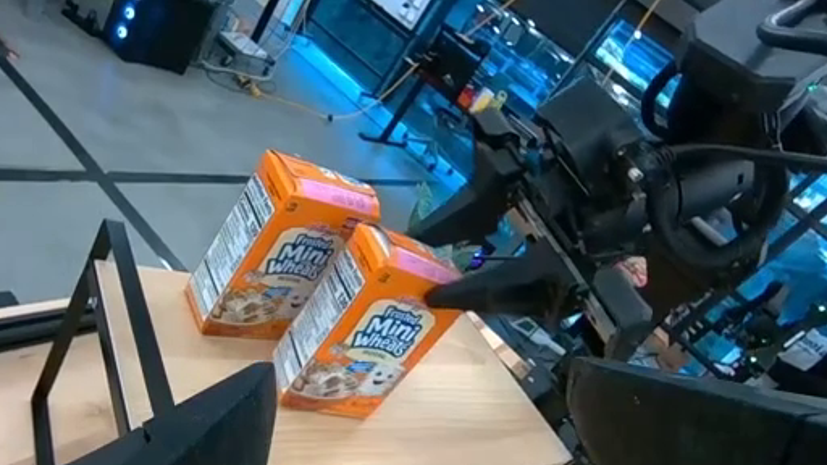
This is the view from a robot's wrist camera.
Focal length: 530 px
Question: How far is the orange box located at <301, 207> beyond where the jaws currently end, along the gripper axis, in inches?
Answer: ~7.7 in

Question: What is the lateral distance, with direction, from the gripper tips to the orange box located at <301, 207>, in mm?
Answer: 51 mm left

